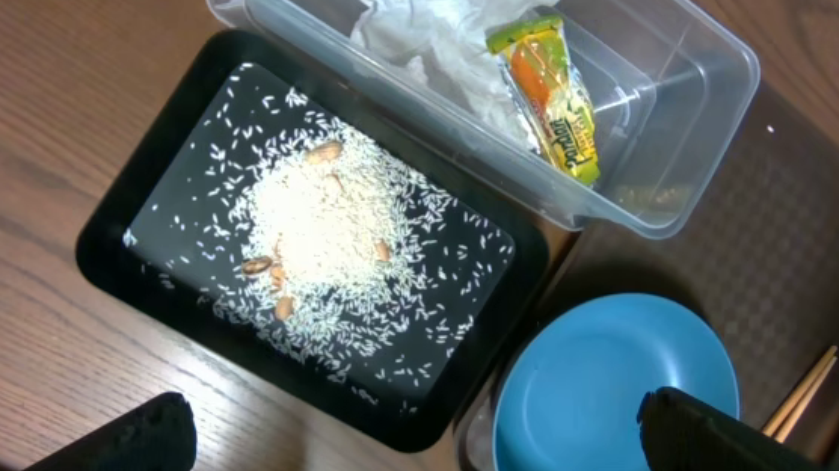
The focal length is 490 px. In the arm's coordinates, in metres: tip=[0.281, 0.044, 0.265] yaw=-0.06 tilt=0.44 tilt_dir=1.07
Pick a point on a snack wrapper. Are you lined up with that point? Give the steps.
Snack wrapper: pixel (528, 47)
Spot straight below the gripper: (338, 268)
Offset right in the picture ≈ 0.124 m
Offset up in the picture ≈ 0.154 m
Picture right, in the arm's axes = (cos(yaw), sin(yaw)) = (cos(-0.06), sin(-0.06)) = (0.998, -0.060)
Picture up, in the arm's axes = (-sin(yaw), cos(yaw)) = (0.060, 0.998)
Move = offset right × picture right + offset up × picture up = 0.124 × (0.998, -0.060) + 0.154 × (0.060, 0.998) = (0.133, 0.146) m
Target = tip + move = (0.281, 0.044) + (0.133, 0.146) = (0.414, 0.190) m
Distance to move = √(0.133² + 0.146²) = 0.197 m
Lined up (within 0.02 m)? 0.197 ≥ 0.02, so no
